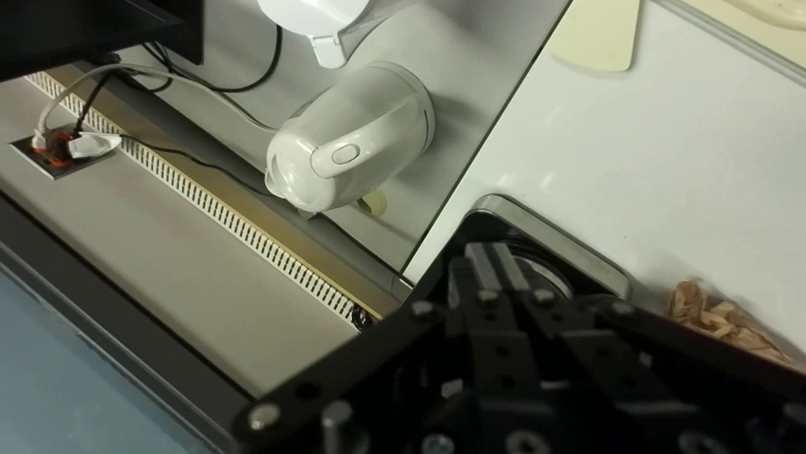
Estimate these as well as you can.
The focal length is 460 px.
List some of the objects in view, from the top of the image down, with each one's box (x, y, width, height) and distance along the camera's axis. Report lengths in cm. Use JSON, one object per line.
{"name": "cream cutting board", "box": [547, 0, 93, 71], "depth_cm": 40.0}
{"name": "white electric kettle", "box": [265, 62, 169, 150], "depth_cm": 52.0}
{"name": "crumpled brown paper", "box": [668, 281, 138, 92], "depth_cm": 43.4}

